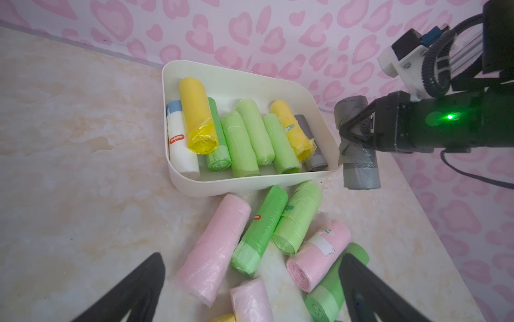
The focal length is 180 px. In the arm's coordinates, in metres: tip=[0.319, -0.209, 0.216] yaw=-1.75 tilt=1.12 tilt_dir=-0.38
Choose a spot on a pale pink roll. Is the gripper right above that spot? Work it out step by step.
Pale pink roll: pixel (199, 277)
Where the gripper would land: (200, 281)
Gap right in the picture ≈ -0.003 m
Gap up in the picture ≈ 0.004 m
Picture right, in the arm's axes = (cos(yaw), sin(yaw)) = (cos(-1.75), sin(-1.75)) = (-0.178, -0.984)
Picture up, in the arm's axes = (-sin(yaw), cos(yaw)) = (0.984, -0.178)
Move = gap right × picture right + gap up × picture up = -0.003 × (-0.178, -0.984) + 0.004 × (0.984, -0.178) = (0.004, 0.002) m
Goal = tip + move = (0.319, -0.209) + (0.004, 0.002) = (0.323, -0.207) m
Length of the move = √(0.004² + 0.002²) = 0.004 m
Lined up (within 0.02 m)? 0.004 < 0.02, so yes
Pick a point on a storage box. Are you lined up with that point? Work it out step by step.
Storage box: pixel (231, 85)
Where the gripper would land: (200, 281)
Gap right in the picture ≈ 0.011 m
Gap up in the picture ≈ 0.369 m
Picture right, in the arm's axes = (cos(yaw), sin(yaw)) = (cos(-1.75), sin(-1.75)) = (-0.178, -0.984)
Picture up, in the arm's axes = (-sin(yaw), cos(yaw)) = (0.984, -0.178)
Move = gap right × picture right + gap up × picture up = 0.011 × (-0.178, -0.984) + 0.369 × (0.984, -0.178) = (0.361, -0.077) m
Goal = tip + move = (0.319, -0.209) + (0.361, -0.077) = (0.680, -0.286) m
Length of the move = √(0.361² + (-0.077)²) = 0.369 m
Lined up (within 0.02 m)? 0.369 ≥ 0.02, so no
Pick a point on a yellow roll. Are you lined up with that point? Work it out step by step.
Yellow roll: pixel (202, 136)
Where the gripper would land: (200, 281)
Gap right in the picture ≈ -0.032 m
Gap up in the picture ≈ 0.175 m
Picture right, in the arm's axes = (cos(yaw), sin(yaw)) = (cos(-1.75), sin(-1.75)) = (-0.178, -0.984)
Picture up, in the arm's axes = (-sin(yaw), cos(yaw)) = (0.984, -0.178)
Move = gap right × picture right + gap up × picture up = -0.032 × (-0.178, -0.984) + 0.175 × (0.984, -0.178) = (0.178, 0.000) m
Goal = tip + move = (0.319, -0.209) + (0.178, 0.000) = (0.497, -0.209) m
Length of the move = √(0.178² + 0.000²) = 0.178 m
Lined up (within 0.02 m)? 0.178 ≥ 0.02, so no
